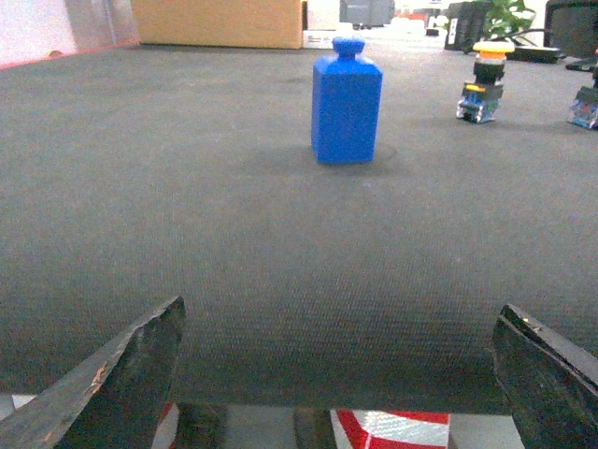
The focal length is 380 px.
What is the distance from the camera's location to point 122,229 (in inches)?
8.67

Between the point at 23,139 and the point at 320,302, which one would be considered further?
the point at 23,139

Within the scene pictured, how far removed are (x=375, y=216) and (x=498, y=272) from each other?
7.7cm

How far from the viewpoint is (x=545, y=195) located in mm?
266

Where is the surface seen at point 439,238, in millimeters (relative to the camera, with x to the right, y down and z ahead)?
(76, 3, 217)

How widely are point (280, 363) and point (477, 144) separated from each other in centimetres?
29.0

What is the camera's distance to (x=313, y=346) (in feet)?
0.562

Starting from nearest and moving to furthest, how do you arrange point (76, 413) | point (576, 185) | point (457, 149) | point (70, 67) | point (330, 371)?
point (76, 413) < point (330, 371) < point (576, 185) < point (457, 149) < point (70, 67)

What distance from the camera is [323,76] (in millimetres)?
270

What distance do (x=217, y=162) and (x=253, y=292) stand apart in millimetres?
158

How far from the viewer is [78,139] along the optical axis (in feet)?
1.155

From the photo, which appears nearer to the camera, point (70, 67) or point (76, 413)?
point (76, 413)

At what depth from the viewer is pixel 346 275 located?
7.54 inches

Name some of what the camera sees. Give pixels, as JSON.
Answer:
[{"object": "cardboard box", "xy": [220, 22]}]

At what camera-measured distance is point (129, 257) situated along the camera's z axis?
200 millimetres

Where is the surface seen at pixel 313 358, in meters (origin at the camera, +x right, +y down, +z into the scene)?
(0.003, 0.057, 0.170)

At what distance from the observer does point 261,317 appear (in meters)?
0.177

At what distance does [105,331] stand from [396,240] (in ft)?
0.509
